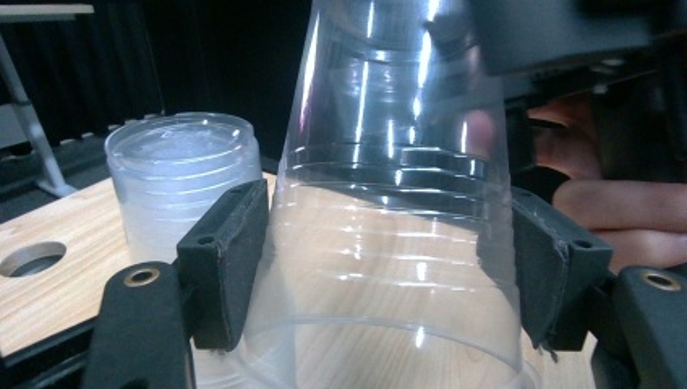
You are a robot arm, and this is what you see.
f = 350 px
The z-distance from the camera to the spot at pixel column 130, row 57 is 2.03 m.
The vector from the spot at pixel column 94, row 302 to the spot at pixel column 130, row 57 has a length of 2.22 m.
In camera coordinates, the spot at pixel column 234, row 93 has a depth of 1.42 m.
The 3D distance between the spot at pixel column 234, row 93 and the spot at pixel column 219, row 235 comes to 1.47 m.
The spot at pixel column 282, row 78 is at a depth of 1.35 m.
Along the camera's viewing axis, the spot at pixel column 86, row 115 is 1.94 m out.
